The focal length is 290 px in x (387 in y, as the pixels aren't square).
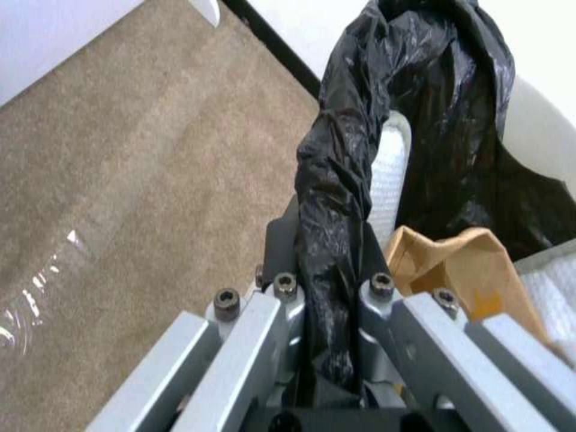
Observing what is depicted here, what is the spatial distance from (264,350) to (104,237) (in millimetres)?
489

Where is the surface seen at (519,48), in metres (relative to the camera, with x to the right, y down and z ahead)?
(0.600, -0.324, 0.747)

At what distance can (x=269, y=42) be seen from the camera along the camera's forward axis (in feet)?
2.89

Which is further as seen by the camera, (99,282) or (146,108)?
(146,108)

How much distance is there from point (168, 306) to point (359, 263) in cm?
45.6

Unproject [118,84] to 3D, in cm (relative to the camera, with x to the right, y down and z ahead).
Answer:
(-33.9, -19.9, 58.2)

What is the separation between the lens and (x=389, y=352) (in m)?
0.09

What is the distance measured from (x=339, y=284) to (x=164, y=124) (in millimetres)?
602

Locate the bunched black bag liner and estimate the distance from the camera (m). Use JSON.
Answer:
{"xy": [336, 198], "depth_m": 0.111}

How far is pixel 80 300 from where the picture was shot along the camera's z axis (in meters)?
0.42

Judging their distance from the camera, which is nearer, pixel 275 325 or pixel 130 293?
pixel 275 325

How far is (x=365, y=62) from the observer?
0.14m

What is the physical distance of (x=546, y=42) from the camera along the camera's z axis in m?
0.73

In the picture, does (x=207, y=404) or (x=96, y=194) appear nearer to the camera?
(x=207, y=404)

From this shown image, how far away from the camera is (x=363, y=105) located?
13.1 cm

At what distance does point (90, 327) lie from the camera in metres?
0.42

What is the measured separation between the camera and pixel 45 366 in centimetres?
37.9

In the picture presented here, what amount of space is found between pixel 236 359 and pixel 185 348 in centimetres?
1.5
